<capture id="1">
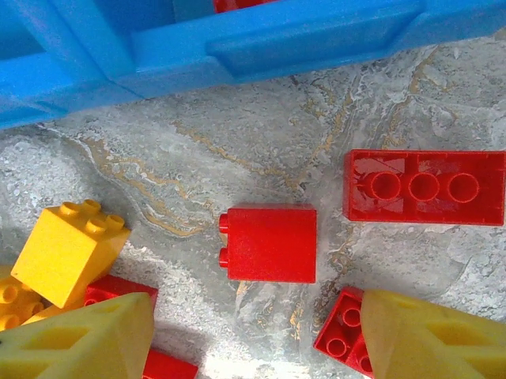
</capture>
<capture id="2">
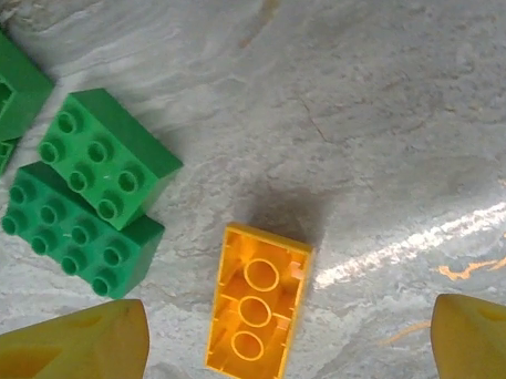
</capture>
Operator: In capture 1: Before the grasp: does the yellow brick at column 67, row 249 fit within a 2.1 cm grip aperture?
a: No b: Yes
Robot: a: No
